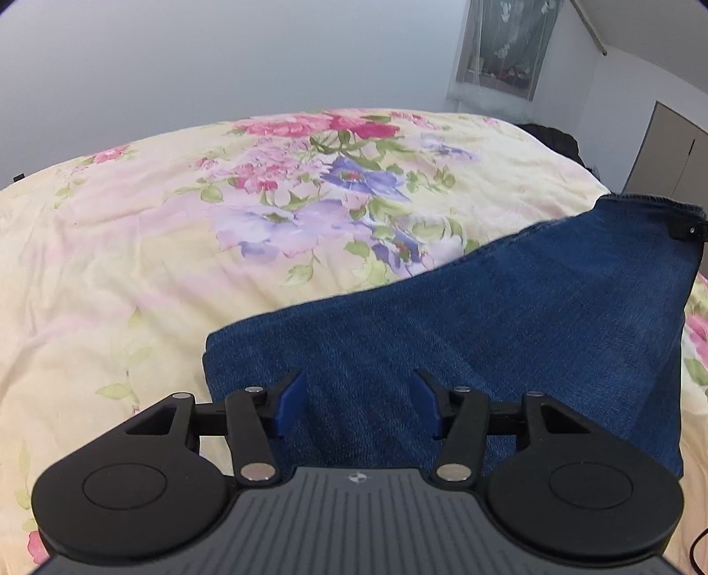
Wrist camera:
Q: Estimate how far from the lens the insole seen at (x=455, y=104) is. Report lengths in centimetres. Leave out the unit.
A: no insole in view
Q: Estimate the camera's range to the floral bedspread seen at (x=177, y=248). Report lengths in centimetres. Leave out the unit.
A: 26.6
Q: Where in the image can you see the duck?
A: duck not visible
